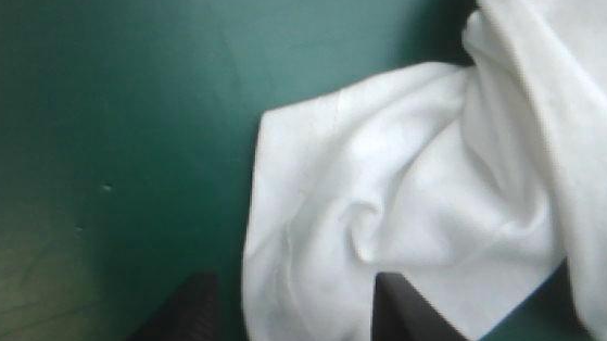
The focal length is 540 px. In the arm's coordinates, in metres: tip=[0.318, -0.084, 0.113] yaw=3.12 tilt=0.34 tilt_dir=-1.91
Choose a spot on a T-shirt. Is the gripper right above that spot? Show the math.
T-shirt: pixel (407, 206)
Where the gripper would land: (296, 297)
Offset right in the picture ≈ 0.029 m
Offset up in the picture ≈ 0.022 m
Picture right, in the arm's axes = (cos(yaw), sin(yaw)) = (cos(3.12), sin(3.12)) = (-1.000, 0.022)
Picture up, in the arm's axes = (-sin(yaw), cos(yaw)) = (-0.022, -1.000)
Move = offset right * picture right + offset up * picture up = 0.029 * (-1.000, 0.022) + 0.022 * (-0.022, -1.000) = (-0.029, -0.021) m
Target = tip + move = (0.318, -0.084) + (-0.029, -0.021) = (0.289, -0.105) m
Length of the move = sqrt((-0.029)^2 + (-0.021)^2) = 0.036 m
Lined up (within 0.02 m)? 0.036 >= 0.02, so no
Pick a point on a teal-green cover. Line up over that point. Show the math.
Teal-green cover: pixel (93, 100)
Where the gripper would land: (296, 297)
Offset right in the picture ≈ -0.047 m
Offset up in the picture ≈ 0.050 m
Picture right, in the arm's axes = (cos(yaw), sin(yaw)) = (cos(3.12), sin(3.12)) = (-1.000, 0.022)
Picture up, in the arm's axes = (-sin(yaw), cos(yaw)) = (-0.022, -1.000)
Move = offset right * picture right + offset up * picture up = -0.047 * (-1.000, 0.022) + 0.050 * (-0.022, -1.000) = (0.046, -0.051) m
Target = tip + move = (0.318, -0.084) + (0.046, -0.051) = (0.364, -0.135) m
Length of the move = sqrt(0.046^2 + (-0.051)^2) = 0.069 m
Lined up to begin with (within 0.02 m)? 0.069 >= 0.02, so no
